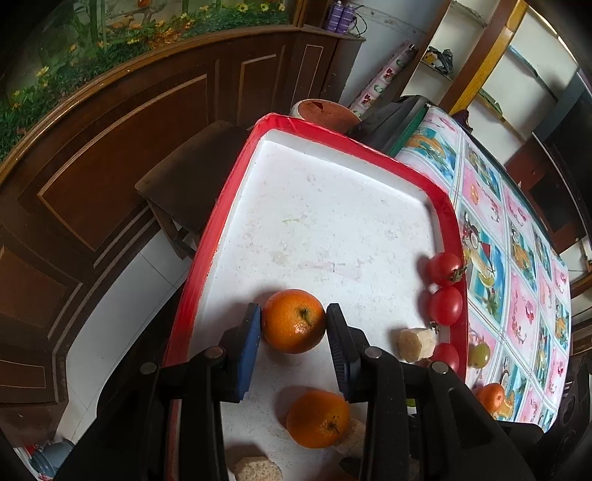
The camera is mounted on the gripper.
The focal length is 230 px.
Compute the depth of point x=167, y=114 in camera coordinates. Measure in mm. Roughly is fine.
=> 566
How far from the camera would you say the orange at x=294, y=321 is in mm? Roughly is fine.
=> 106
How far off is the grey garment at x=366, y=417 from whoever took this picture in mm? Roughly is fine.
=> No grey garment visible
Give the pixel coordinates of the red-rimmed tray.
=> x=370, y=148
Which is nearer to us in this shot, point x=368, y=173 or point x=198, y=318?
=> point x=198, y=318
